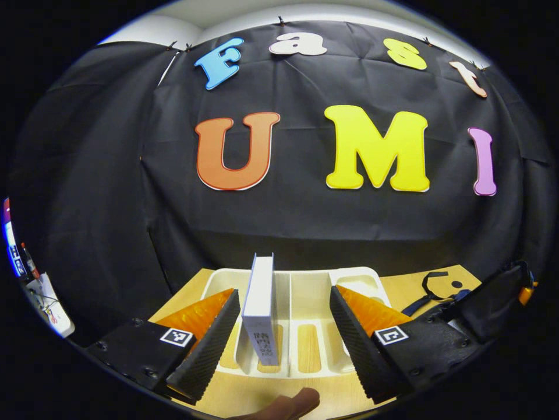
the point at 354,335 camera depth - 7.2 centimeters
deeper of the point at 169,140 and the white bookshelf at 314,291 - the point at 169,140
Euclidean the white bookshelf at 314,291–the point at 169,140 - 73.2 centimeters
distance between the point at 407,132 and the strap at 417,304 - 59.2 centimeters
